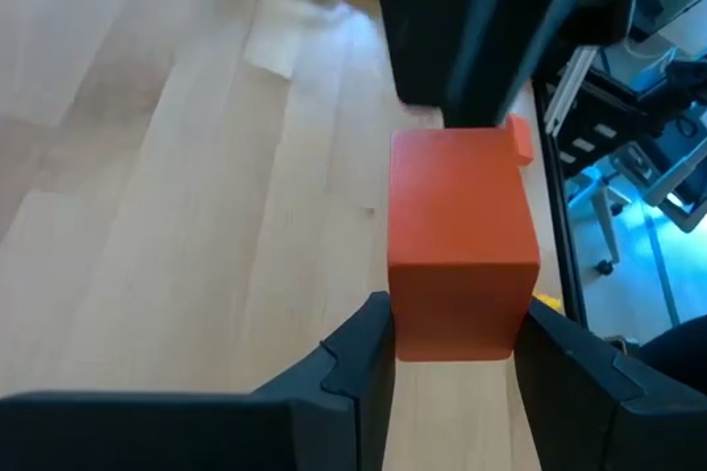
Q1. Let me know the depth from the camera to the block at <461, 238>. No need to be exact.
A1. 4in

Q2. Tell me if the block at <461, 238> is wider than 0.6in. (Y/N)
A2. Y

